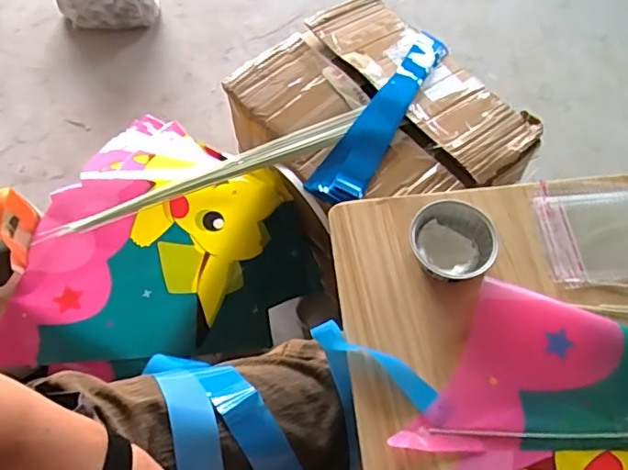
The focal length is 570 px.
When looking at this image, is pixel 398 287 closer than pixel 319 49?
Yes

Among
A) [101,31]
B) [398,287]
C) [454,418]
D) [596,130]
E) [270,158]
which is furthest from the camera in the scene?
[101,31]

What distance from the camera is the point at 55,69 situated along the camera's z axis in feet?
4.634

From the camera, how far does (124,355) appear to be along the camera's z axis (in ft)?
2.610

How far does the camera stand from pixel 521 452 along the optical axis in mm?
499

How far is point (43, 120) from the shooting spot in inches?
54.08

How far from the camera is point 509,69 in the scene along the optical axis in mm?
1424

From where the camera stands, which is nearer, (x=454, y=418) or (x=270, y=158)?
(x=454, y=418)

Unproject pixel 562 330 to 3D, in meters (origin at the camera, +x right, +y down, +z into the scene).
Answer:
(0.228, 0.088, 0.522)

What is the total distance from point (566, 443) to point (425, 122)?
0.533 meters

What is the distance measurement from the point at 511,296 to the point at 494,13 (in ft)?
3.925

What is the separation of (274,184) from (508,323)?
1.678ft

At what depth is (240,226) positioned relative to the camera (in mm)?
898

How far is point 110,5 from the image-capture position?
4.602 feet

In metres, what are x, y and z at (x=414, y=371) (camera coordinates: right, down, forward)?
(0.093, 0.127, 0.527)

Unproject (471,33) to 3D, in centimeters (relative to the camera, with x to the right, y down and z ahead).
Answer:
(39.9, -51.0, 143.7)

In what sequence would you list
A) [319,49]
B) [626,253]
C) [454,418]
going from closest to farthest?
[454,418] < [626,253] < [319,49]

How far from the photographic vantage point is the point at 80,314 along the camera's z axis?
0.829 metres

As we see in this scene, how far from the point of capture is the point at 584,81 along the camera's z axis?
4.740 ft

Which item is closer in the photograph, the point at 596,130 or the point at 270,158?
the point at 270,158

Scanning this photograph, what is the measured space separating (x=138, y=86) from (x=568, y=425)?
4.046 ft

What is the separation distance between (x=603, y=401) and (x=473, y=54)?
1.093 metres

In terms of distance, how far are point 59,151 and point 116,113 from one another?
0.159 m
